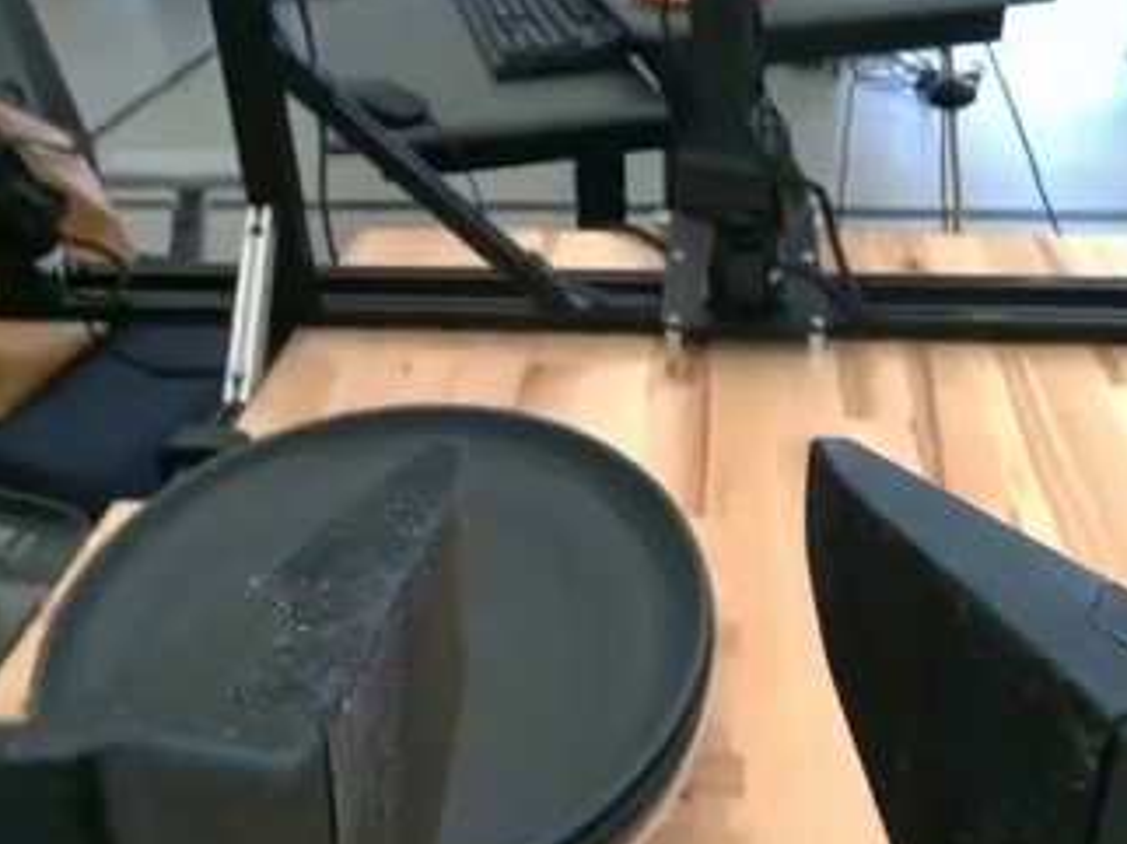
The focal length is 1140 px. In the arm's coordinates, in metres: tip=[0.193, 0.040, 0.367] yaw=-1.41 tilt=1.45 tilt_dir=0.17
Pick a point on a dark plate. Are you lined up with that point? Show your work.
Dark plate: at (589, 579)
Going straight down, the gripper lands: below the picture
Gap right in the picture ≈ -0.008 m
Gap up in the picture ≈ 0.185 m
Picture right, in the arm's axes = (cos(yaw), sin(yaw)) = (cos(-1.41), sin(-1.41)) = (0.160, -0.987)
Picture up, in the arm's axes = (-sin(yaw), cos(yaw)) = (0.987, 0.160)
Move = gap right × picture right + gap up × picture up = -0.008 × (0.160, -0.987) + 0.185 × (0.987, 0.160) = (0.181, 0.037) m
Target = tip + move = (0.193, 0.040) + (0.181, 0.037) = (0.374, 0.077) m
Length of the move = √(0.181² + 0.037²) = 0.185 m
Lined up (within 0.02 m)? 0.185 ≥ 0.02, so no
